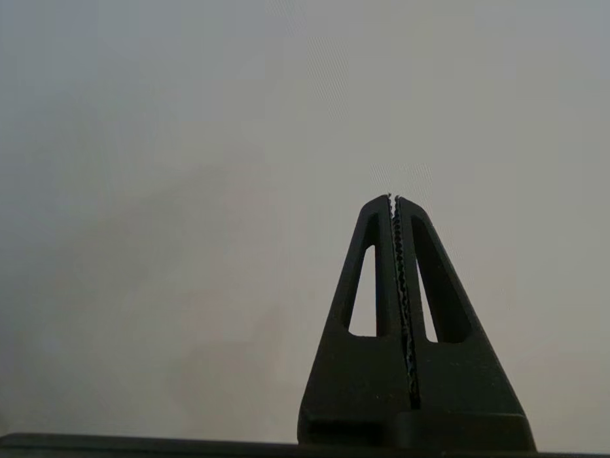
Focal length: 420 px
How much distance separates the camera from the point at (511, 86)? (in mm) About 194mm.
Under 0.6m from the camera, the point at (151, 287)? yes
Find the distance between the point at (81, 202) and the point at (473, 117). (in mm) ~278mm
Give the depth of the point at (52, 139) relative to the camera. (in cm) I'd say 29.4cm.
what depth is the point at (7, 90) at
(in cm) It's roughly 27.6cm from the lens.
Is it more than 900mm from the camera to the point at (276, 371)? no
